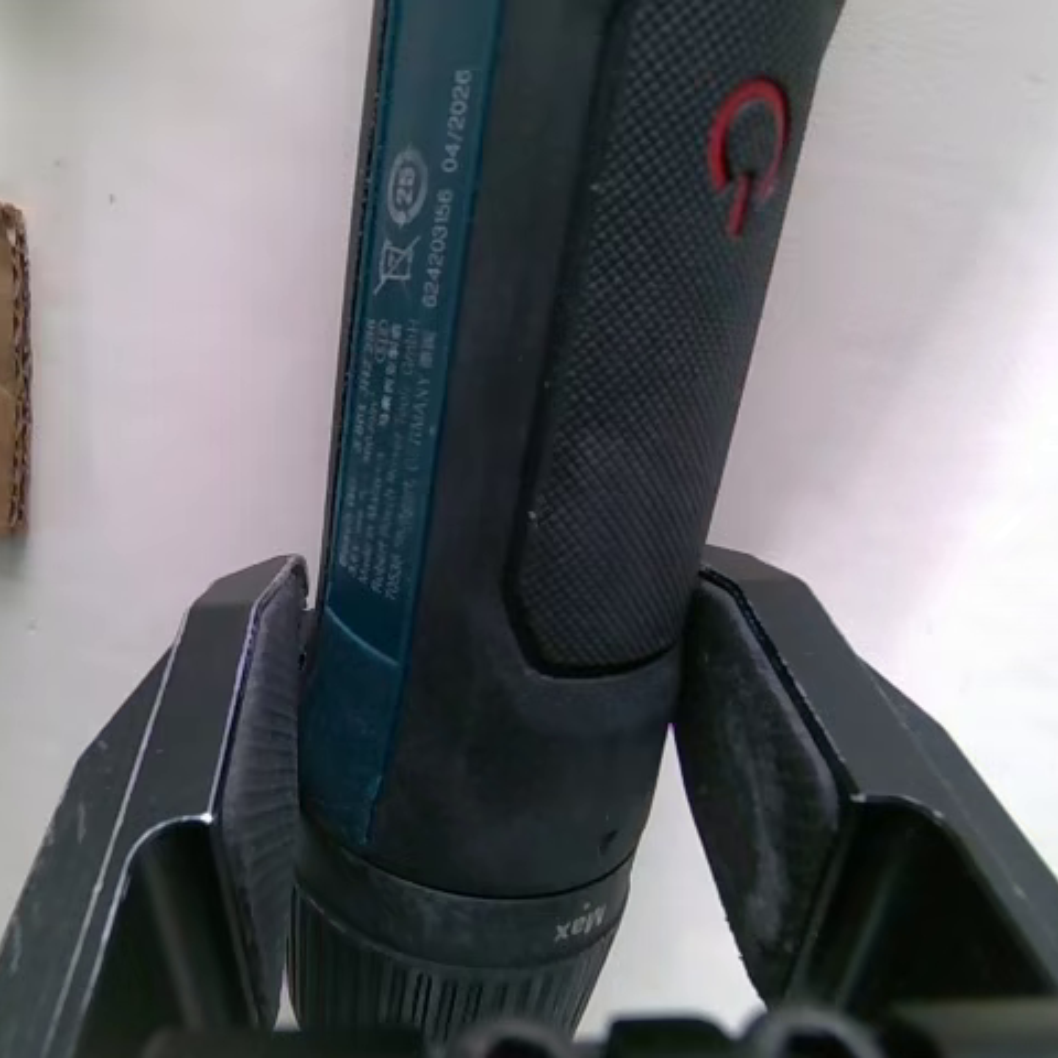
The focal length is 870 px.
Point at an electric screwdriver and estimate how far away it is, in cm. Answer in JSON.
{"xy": [576, 177], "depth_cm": 6.3}
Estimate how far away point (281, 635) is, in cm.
8.4
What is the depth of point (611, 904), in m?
0.090
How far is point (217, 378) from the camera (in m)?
0.105
